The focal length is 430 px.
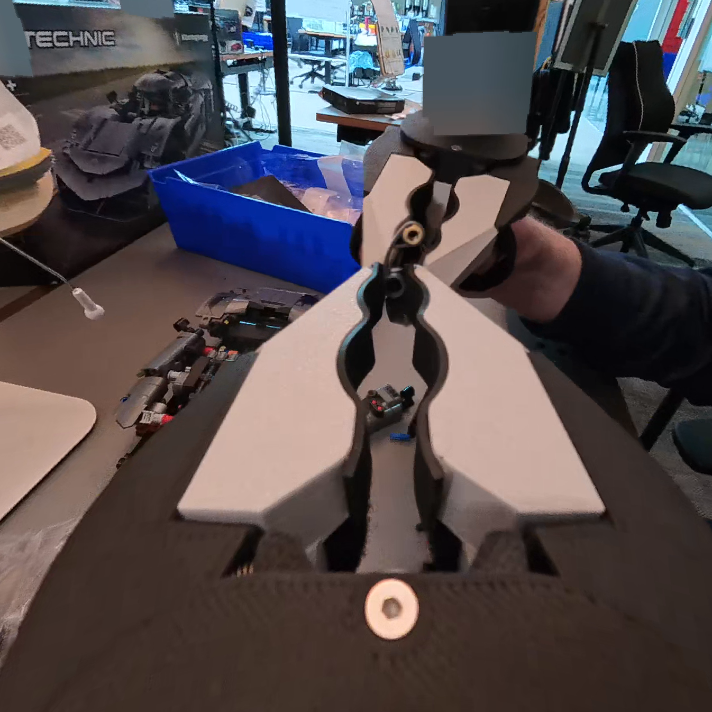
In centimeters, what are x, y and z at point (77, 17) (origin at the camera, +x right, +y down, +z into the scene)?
(-28.6, -35.3, 43.8)

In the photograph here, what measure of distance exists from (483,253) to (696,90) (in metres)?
4.558

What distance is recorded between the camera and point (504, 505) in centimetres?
6.5

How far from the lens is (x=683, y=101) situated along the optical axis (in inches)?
123.85

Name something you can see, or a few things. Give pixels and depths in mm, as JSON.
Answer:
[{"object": "blue bin", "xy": [244, 224], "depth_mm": 494}, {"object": "tan pin", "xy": [409, 231], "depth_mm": 155}, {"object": "partly built dark car model", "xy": [217, 333], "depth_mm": 384}, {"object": "small lego assembly", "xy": [394, 288], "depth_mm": 132}]

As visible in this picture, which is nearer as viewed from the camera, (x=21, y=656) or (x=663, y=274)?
(x=21, y=656)

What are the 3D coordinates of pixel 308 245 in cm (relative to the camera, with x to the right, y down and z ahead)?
(-4.9, -12.5, 46.9)

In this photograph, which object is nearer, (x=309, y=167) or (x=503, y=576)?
(x=503, y=576)

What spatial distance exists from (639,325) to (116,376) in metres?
0.443

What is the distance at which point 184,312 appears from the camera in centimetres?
47.3

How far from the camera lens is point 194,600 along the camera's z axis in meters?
0.055

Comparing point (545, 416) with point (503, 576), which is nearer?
point (503, 576)

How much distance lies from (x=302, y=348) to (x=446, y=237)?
10.6 cm

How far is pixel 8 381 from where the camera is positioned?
0.389 m

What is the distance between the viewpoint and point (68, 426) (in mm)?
350

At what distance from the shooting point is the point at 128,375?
1.304ft

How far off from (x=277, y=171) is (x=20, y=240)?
1.106ft

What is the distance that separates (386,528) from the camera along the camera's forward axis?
0.293 metres
